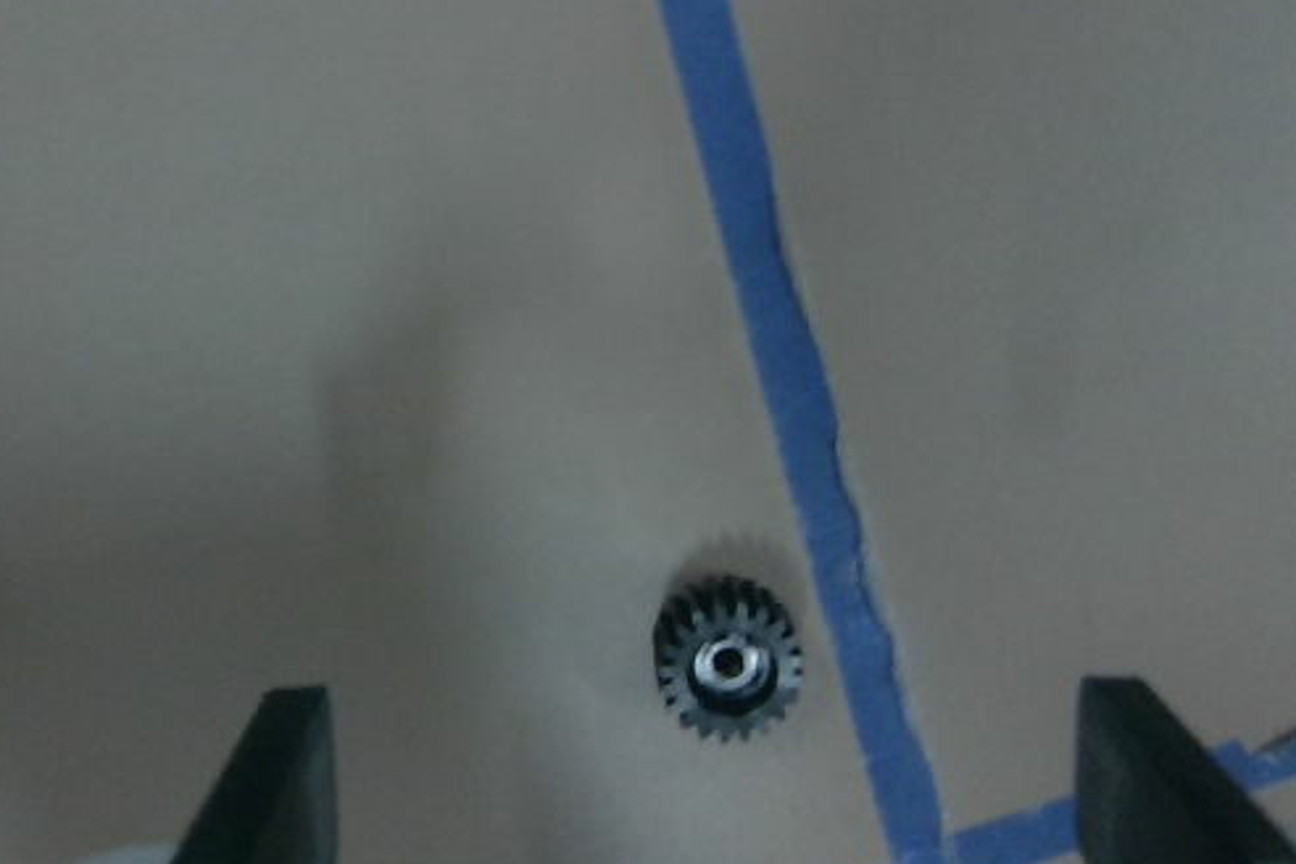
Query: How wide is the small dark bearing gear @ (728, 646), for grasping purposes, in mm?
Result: Around 22 mm.
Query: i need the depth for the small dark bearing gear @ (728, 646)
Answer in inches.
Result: Around 7.3 in.
